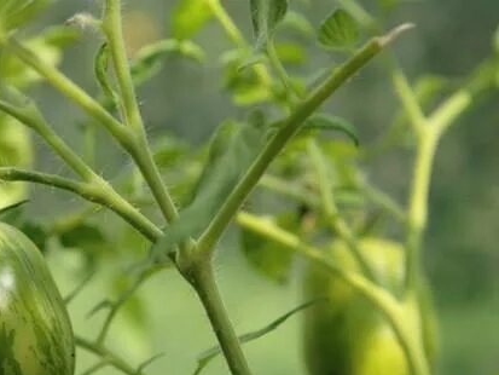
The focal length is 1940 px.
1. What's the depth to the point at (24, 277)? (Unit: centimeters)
54.9 centimeters
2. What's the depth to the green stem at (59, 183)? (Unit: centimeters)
54.2 centimeters
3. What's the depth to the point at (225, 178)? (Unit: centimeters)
50.8 centimeters
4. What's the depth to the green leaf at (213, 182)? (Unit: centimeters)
50.6 centimeters
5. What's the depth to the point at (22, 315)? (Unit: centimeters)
54.4 centimeters
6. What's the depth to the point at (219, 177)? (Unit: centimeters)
50.8 centimeters
